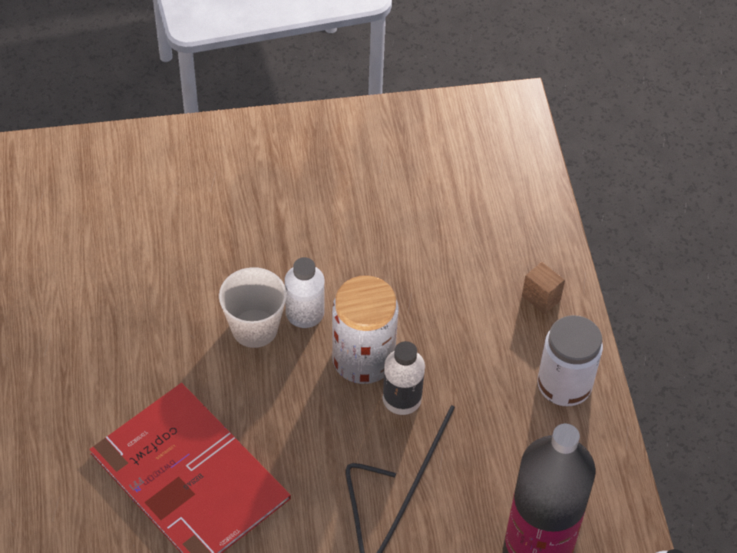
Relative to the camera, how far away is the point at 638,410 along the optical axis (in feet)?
10.39

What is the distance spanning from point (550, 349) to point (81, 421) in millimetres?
634

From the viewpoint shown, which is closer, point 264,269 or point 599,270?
point 264,269

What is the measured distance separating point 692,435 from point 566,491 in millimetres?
1324

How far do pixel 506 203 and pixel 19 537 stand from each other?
85.2cm

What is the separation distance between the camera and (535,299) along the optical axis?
2.30m

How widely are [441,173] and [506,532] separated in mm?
620

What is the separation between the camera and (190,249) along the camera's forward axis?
235.8cm

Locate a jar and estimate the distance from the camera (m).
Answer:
[570, 360], 2.128 m

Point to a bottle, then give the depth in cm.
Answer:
[305,293], 222.0 cm

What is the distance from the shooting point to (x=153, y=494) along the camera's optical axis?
211.9 cm

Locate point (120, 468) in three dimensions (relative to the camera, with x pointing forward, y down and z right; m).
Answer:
(2.139, 0.252, -0.326)

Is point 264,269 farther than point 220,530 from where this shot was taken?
Yes

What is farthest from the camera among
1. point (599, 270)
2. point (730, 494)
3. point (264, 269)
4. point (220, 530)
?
point (599, 270)

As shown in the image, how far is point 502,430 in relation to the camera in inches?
86.57

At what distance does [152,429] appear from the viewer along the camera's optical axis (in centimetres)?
217.3

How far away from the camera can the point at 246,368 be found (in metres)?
2.25

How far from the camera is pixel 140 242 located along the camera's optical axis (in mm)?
2363

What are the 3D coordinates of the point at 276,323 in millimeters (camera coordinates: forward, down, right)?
(2231, 65, -125)
